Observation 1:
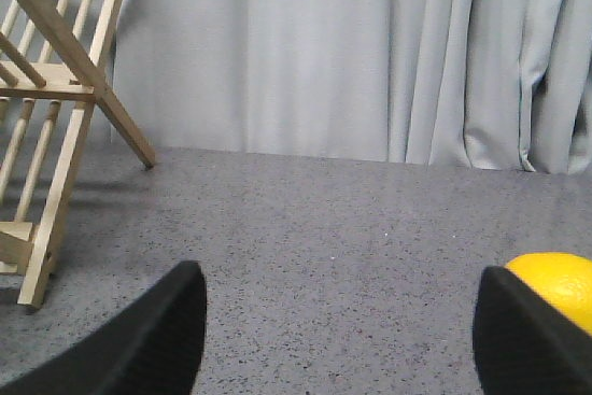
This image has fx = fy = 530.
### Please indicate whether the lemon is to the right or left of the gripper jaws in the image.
Right.

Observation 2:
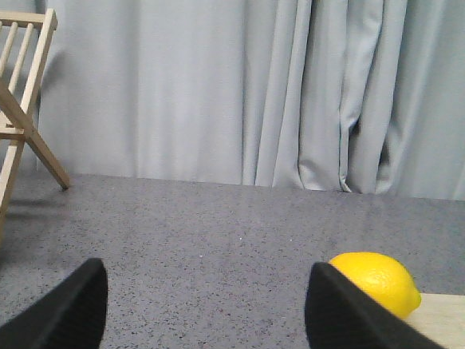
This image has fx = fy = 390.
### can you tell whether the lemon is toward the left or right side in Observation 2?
Right.

